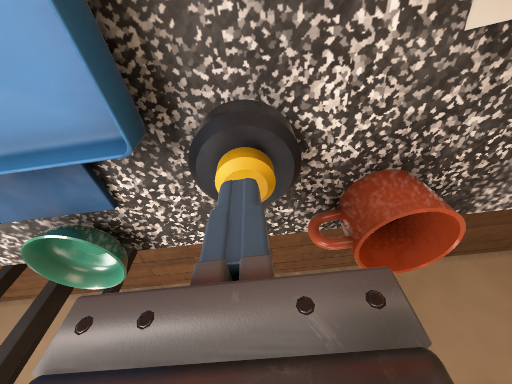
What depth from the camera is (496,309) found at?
52.30 inches

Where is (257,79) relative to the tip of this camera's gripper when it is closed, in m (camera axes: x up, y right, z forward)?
(0.090, 0.008, 0.031)

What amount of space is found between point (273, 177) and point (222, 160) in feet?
0.12

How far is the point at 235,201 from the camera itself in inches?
4.13

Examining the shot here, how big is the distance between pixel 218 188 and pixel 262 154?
4.0 centimetres

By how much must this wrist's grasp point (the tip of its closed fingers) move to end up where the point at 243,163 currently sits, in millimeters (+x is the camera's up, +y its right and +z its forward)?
(26, -1, 16)

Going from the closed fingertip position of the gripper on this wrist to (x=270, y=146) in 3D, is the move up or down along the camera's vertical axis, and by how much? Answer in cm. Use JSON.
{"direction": "up", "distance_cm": 4.0}

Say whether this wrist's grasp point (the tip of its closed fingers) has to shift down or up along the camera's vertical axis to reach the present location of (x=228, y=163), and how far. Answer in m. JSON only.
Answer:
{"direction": "up", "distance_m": 0.027}

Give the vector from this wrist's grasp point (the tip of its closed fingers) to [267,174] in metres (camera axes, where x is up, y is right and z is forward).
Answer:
(0.020, 0.015, 0.022)

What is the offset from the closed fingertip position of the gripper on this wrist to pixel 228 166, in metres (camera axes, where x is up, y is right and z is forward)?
(0.025, -0.012, 0.018)

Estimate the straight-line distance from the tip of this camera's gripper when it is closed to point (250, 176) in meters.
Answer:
0.03

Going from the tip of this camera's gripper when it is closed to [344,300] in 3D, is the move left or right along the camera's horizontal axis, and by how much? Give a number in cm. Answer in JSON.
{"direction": "right", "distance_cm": 3.0}

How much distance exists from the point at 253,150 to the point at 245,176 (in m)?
0.02

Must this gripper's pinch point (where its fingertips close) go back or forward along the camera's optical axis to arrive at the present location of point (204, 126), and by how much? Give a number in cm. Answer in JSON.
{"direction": "forward", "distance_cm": 2.5}

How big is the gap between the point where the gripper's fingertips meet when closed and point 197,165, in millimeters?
58

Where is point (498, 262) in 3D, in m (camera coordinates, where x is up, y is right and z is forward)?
(-0.489, 1.684, 1.540)

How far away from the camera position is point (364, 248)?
23.6 centimetres

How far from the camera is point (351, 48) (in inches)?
5.98

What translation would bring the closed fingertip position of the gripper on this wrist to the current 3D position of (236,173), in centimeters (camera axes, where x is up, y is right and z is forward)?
(2.0, -0.6, 1.7)

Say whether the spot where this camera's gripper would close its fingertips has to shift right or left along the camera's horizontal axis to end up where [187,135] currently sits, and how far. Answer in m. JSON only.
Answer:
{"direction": "left", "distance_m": 0.051}
